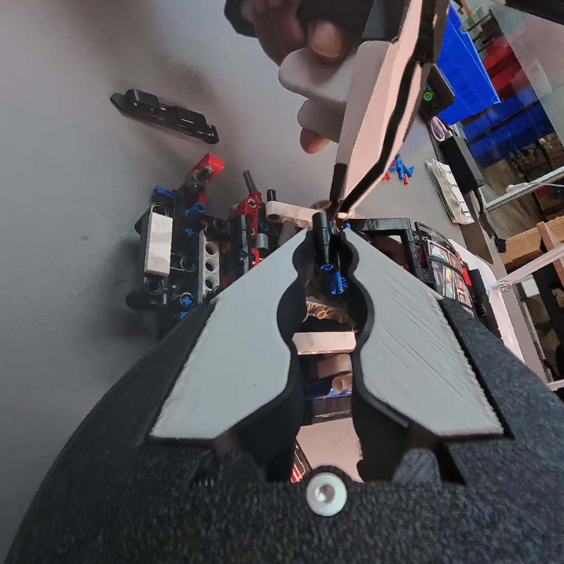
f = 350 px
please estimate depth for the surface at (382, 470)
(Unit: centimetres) 17.3 centimetres
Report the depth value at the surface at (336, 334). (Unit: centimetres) 15.7 centimetres
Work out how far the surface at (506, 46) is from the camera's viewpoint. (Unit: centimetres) 409.0 centimetres
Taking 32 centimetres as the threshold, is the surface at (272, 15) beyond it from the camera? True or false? False
